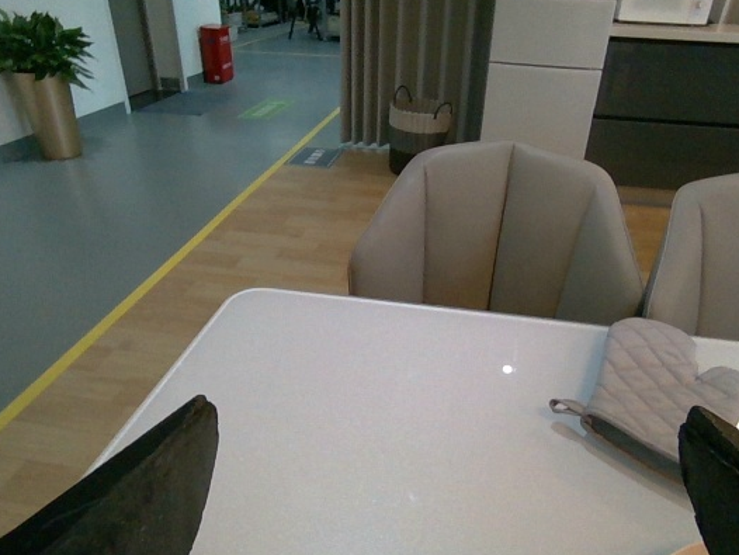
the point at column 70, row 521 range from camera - 68 millimetres.
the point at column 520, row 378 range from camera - 656 millimetres.
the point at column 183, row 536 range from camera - 87 millimetres.
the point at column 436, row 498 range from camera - 501 millimetres.
